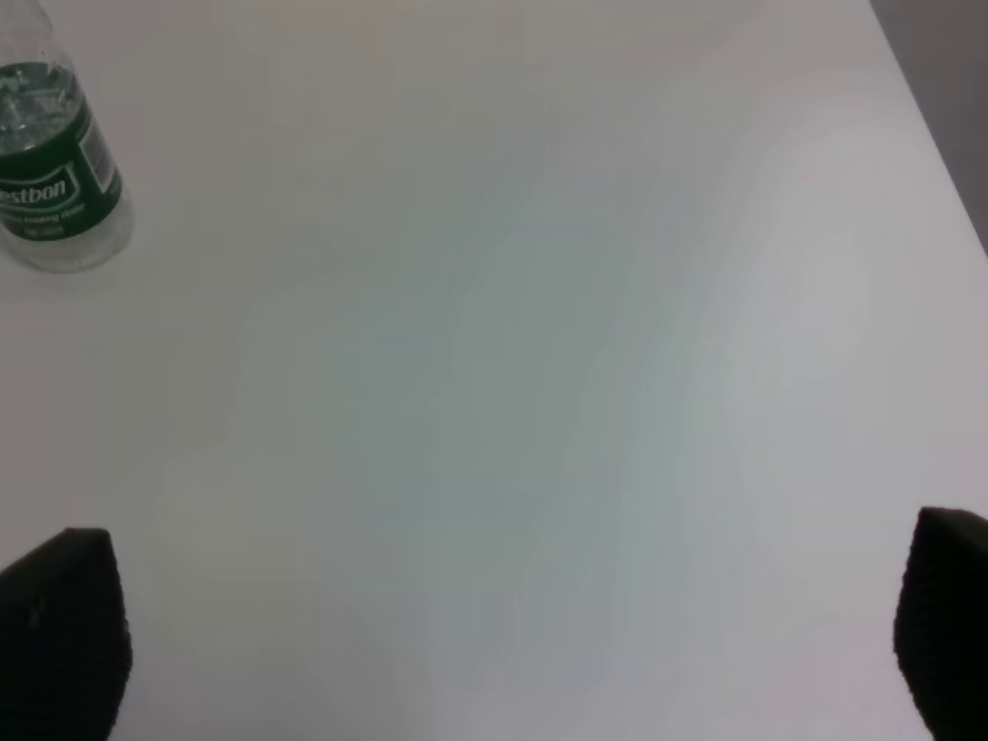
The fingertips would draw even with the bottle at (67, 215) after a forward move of 26.1 cm.
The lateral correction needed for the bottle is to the left.
